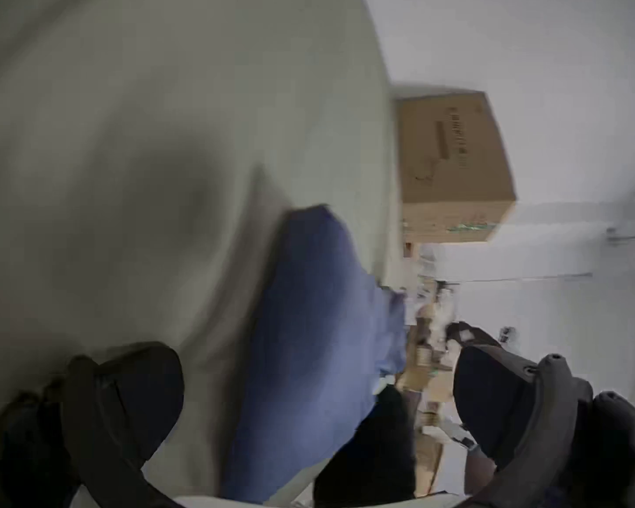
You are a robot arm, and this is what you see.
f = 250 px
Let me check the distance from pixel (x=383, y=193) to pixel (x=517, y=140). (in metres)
Roughly 1.377m in a straight line.
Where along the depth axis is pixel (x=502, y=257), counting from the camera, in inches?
98.9in from the camera.
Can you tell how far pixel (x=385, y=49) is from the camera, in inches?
31.0in from the camera.
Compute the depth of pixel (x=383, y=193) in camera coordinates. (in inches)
It's 19.4in away.
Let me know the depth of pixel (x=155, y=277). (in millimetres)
64mm.
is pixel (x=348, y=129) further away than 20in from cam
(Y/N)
N.
